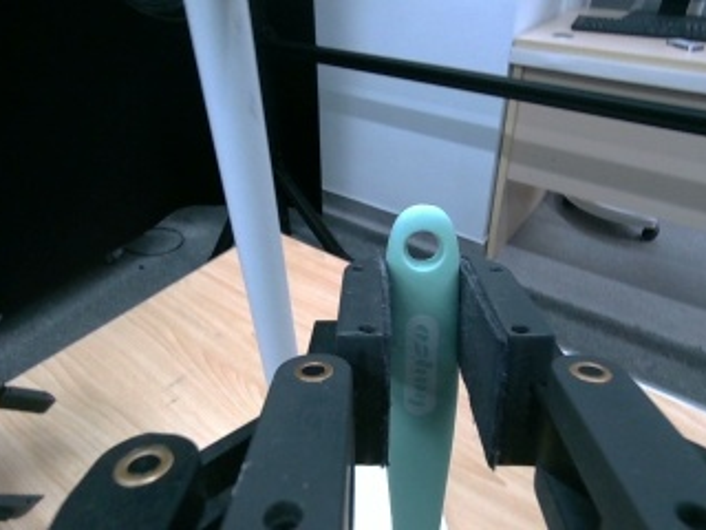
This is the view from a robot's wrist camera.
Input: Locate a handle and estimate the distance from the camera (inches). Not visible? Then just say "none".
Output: 422,365, 4.4 inches
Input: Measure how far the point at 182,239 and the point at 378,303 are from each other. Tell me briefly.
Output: About 74.4 inches.
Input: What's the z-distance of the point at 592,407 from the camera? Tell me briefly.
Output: 2.3 inches, roughly.
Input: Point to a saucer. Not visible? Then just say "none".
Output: none
